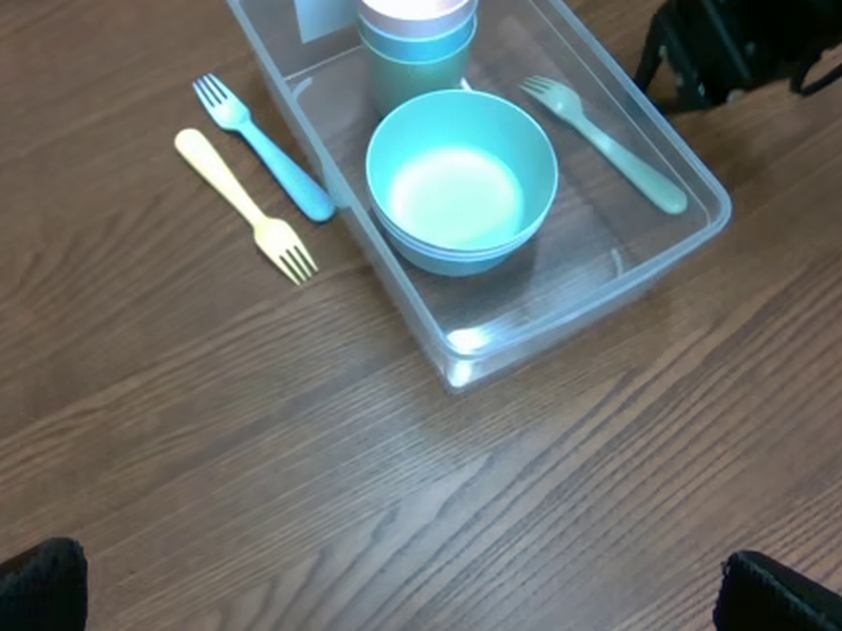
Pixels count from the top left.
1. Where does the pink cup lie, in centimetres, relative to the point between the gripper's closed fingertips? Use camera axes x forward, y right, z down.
(28.2, 0.9, -22.8)
